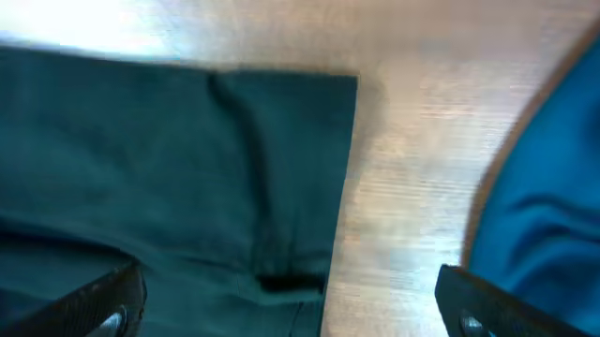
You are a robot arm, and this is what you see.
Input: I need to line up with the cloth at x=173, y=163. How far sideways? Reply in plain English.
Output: The side offset from the fingertips to the cloth at x=173, y=163 works out to 71 mm left.
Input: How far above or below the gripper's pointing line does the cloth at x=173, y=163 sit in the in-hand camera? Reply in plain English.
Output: According to the wrist camera, the cloth at x=173, y=163 sits relative to the claw's center line at 1 mm up.
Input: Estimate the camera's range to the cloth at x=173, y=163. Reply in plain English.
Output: From the lens, the cloth at x=173, y=163 is about 174 mm away.
